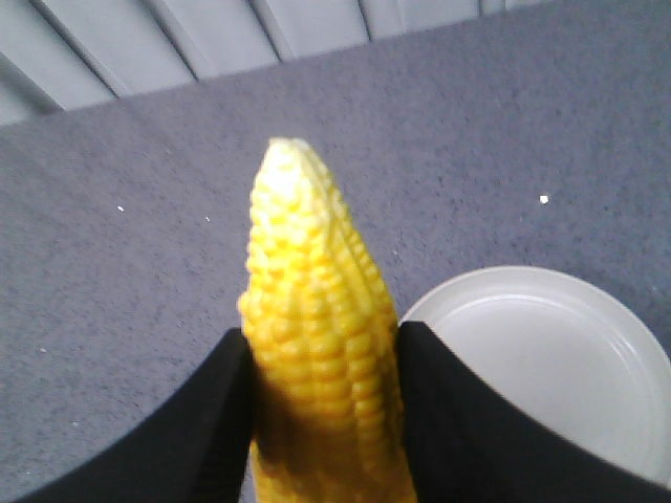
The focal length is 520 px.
(1) Pixel 477,218 — depth? Reply in plain English.
Solution: Measured from the camera, pixel 477,218 is 45.9 centimetres away.
(2) From where this photo was taken, how far away is pixel 615,166? Reply in plain English.
Solution: In camera coordinates, pixel 615,166 has a depth of 44.1 centimetres.
(3) Is the distance from the camera to pixel 236,347 greater than the distance to pixel 139,395? Return a boolean.
Solution: false
(4) the depth at pixel 216,31? Reply in plain English.
Solution: The distance between the lens and pixel 216,31 is 61.8 centimetres.
